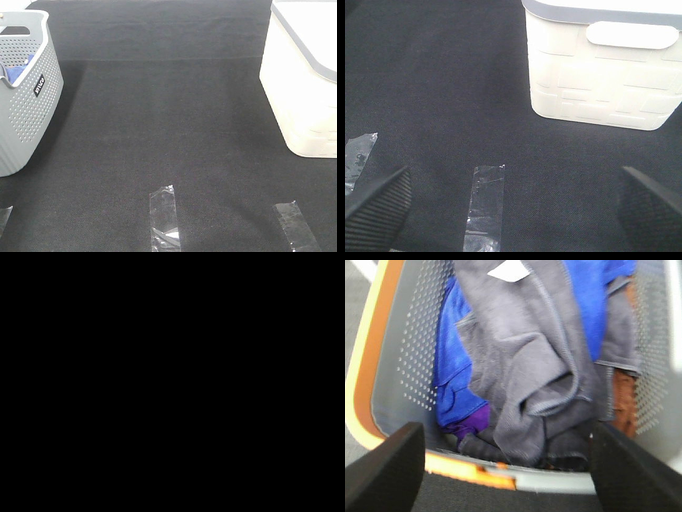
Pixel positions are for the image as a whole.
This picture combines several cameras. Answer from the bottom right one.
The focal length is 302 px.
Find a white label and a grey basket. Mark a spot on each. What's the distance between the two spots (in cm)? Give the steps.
White label: at (509, 270), depth: about 30.8 cm
Grey basket: at (415, 348), depth: about 33.4 cm
Offset in the image plane: about 12.9 cm
Depth offset = 33.4 - 30.8 = 2.6 cm
Distance = sqrt(offset in the image plane^2 + depth offset^2) = sqrt(12.9^2 + 2.6^2) = 13.2 cm
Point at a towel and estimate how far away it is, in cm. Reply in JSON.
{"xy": [522, 355], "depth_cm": 28.4}
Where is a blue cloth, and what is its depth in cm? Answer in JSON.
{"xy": [589, 286], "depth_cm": 38.7}
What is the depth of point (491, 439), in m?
0.354
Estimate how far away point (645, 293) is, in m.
0.350
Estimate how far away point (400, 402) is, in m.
0.300
